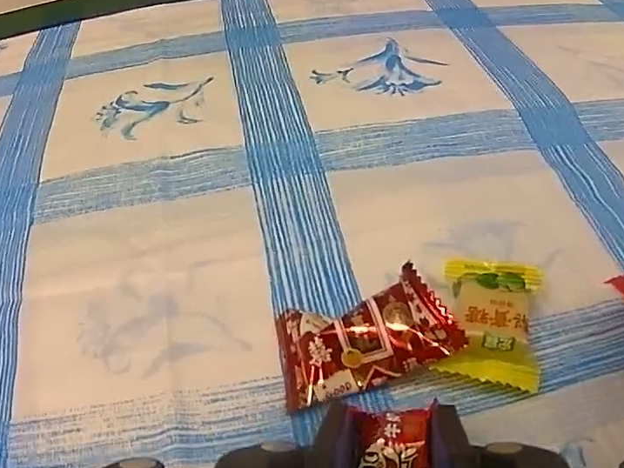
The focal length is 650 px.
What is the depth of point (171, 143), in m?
0.26
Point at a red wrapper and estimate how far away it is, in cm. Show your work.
Pixel: (400, 329)
Edges: (283, 368), (443, 304)
Span in the image = sqrt((443 - 283)**2 + (368 - 304)**2) = 172 px
Real span ~ 5.0 cm
Distance from the camera = focal length * real span / span in the image = 650 * 5.0 / 172 = 18.9 cm
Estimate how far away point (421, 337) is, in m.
0.19
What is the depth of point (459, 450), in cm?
11.1
